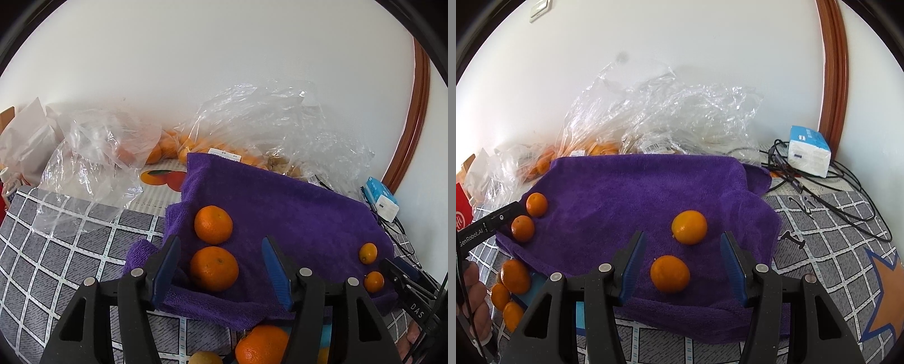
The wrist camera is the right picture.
Q: distance from camera to the towel located at 638,190?
A: Around 24.3cm.
Q: distance from camera to point 723,324?
A: Around 8.2cm.
Q: distance from camera to point 783,227?
A: Around 17.3cm.
Q: distance from camera to the tissue pack located at 809,151?
A: Around 24.7cm.
Q: distance from camera to point 704,147?
A: Around 29.4cm.
Q: distance from camera to point 741,56?
A: Around 28.4cm.
Q: Please give distance of point 783,227 from the tissue pack located at 809,151.
A: Around 17.8cm.
Q: Which one is deeper in the image, point 810,217 or point 801,267?
A: Point 810,217.
